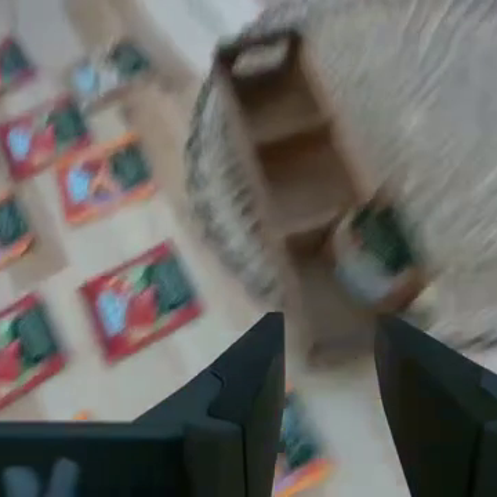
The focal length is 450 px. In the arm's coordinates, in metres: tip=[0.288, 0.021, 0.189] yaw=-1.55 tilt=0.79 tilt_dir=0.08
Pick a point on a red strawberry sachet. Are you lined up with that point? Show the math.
Red strawberry sachet: at (140, 297)
Going straight down, the gripper lands at: (321, 407)
Error right in the image ≈ -0.130 m
Error up in the image ≈ 0.076 m
Image right, in the arm's axes = (cos(yaw), sin(yaw)) = (cos(-1.55), sin(-1.55)) = (0.021, -1.000)
Image up, in the arm's axes = (-sin(yaw), cos(yaw)) = (1.000, 0.021)
Move = error right × image right + error up × image up = -0.130 × (0.021, -1.000) + 0.076 × (1.000, 0.021) = (0.073, 0.132) m
Goal = tip + move = (0.288, 0.021) + (0.073, 0.132) = (0.361, 0.153) m
Distance to move = √(0.073² + 0.132²) = 0.151 m
Lined up (within 0.02 m)? 0.151 ≥ 0.02, so no
